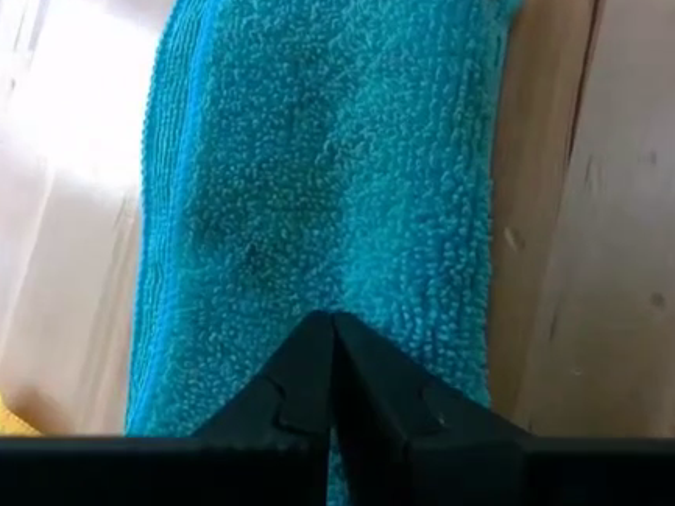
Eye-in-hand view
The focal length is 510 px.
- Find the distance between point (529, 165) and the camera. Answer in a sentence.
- Point (529, 165) lies at roughly 117 mm from the camera.
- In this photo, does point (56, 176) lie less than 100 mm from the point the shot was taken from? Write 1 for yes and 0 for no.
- 0
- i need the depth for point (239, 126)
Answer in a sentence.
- Point (239, 126) lies at roughly 120 mm from the camera.
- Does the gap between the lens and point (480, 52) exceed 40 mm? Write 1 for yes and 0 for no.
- 1
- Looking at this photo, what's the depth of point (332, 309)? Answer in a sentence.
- Looking through the camera, point (332, 309) is about 109 mm away.
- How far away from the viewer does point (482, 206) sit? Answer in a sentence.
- In camera coordinates, point (482, 206) has a depth of 104 mm.
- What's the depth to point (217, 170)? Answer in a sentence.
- Point (217, 170) sits 119 mm from the camera.
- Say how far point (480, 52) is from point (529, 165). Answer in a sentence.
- In the real scene, point (480, 52) and point (529, 165) are separated by 28 mm, point to point.
